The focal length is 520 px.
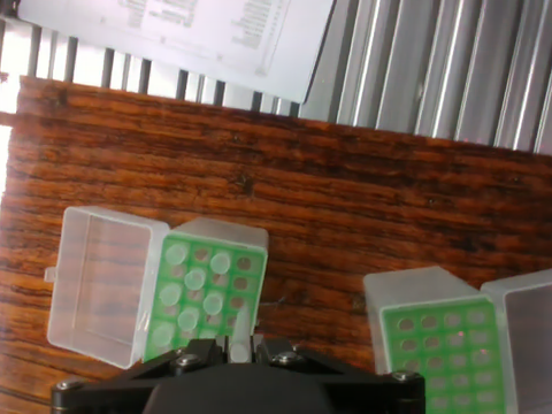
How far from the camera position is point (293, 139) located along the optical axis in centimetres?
54.1

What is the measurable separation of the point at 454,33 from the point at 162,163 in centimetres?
32.5

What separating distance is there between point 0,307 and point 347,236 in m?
0.391

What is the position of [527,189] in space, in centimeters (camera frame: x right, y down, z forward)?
(25.3, -1.8, 54.2)

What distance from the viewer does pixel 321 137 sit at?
0.541 metres

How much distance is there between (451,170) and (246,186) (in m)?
0.210

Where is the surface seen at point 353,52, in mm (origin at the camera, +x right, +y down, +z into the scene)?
(79, -157, 533)

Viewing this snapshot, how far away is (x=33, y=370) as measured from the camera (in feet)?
1.882

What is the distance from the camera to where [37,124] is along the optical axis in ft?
1.787

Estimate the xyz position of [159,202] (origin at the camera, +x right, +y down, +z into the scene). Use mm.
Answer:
(-125, -4, 551)

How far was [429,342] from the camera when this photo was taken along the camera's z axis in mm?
421

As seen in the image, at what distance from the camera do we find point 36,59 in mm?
538

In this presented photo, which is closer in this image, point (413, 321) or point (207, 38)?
point (413, 321)

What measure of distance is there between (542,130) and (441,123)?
9.9 centimetres

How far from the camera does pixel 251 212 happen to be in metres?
0.550

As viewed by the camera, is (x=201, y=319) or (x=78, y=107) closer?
(x=201, y=319)

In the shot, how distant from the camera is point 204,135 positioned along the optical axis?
54.3cm

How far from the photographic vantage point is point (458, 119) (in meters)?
0.538

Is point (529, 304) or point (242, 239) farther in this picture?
point (529, 304)

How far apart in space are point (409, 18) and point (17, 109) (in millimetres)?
419

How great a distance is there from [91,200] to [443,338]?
37.3cm
